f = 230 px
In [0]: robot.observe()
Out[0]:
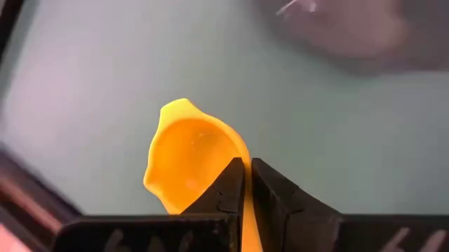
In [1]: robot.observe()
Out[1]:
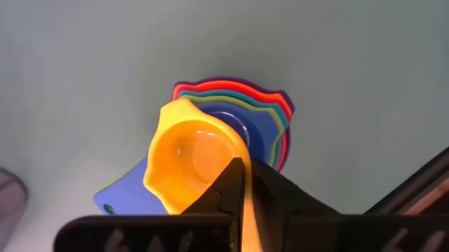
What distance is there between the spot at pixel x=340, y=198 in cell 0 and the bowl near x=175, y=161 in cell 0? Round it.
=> 0.14 m
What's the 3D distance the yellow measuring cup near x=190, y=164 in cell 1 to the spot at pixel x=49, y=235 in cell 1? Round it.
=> 0.22 m
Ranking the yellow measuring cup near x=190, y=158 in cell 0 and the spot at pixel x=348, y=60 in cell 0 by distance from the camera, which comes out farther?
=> The spot at pixel x=348, y=60 in cell 0
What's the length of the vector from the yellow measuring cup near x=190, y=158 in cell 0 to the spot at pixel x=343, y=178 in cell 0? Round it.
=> 0.13 m
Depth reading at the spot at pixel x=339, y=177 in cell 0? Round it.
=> 0.19 m
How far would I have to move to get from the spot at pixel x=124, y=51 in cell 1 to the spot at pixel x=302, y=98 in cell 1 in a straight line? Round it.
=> 0.15 m
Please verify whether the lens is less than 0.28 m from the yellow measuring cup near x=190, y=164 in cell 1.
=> Yes
